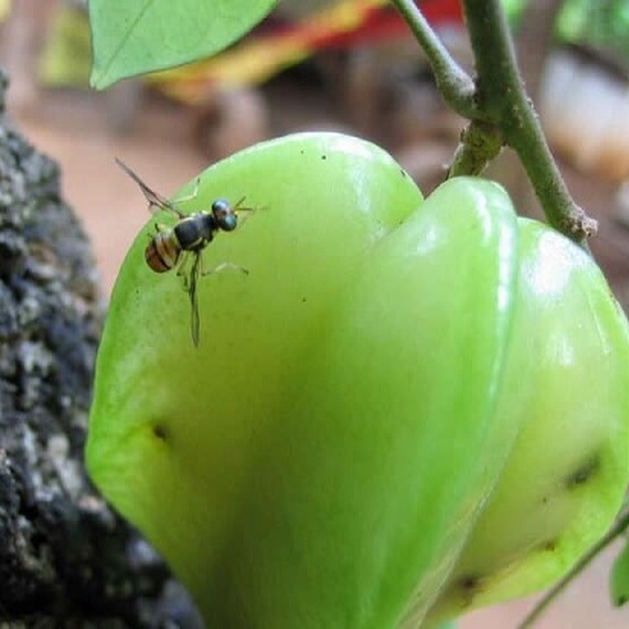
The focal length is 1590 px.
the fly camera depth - 4.9 inches.
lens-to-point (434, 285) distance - 4.4 inches.
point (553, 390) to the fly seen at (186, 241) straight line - 1.2 inches.
